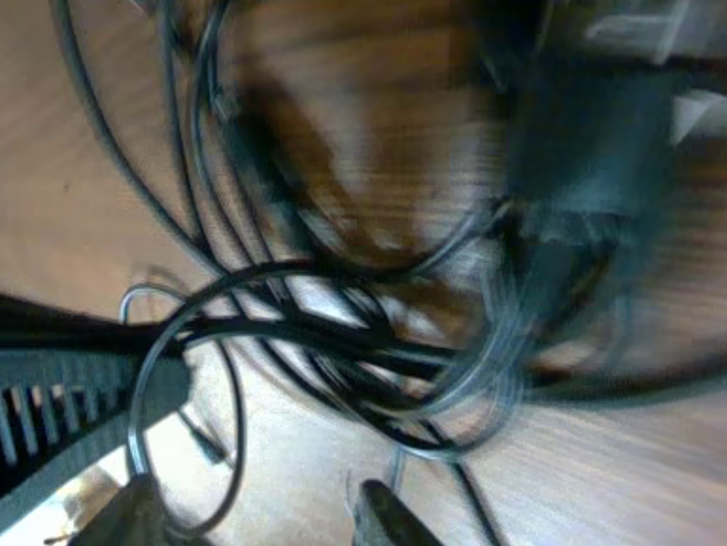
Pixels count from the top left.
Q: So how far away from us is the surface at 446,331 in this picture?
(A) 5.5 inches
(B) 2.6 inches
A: A
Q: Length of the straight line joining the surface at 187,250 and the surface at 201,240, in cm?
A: 1.6 centimeters
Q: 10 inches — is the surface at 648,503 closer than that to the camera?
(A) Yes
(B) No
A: A
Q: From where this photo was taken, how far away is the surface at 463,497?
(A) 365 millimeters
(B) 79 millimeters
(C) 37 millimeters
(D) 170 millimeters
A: D
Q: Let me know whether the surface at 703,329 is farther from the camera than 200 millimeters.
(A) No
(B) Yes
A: A
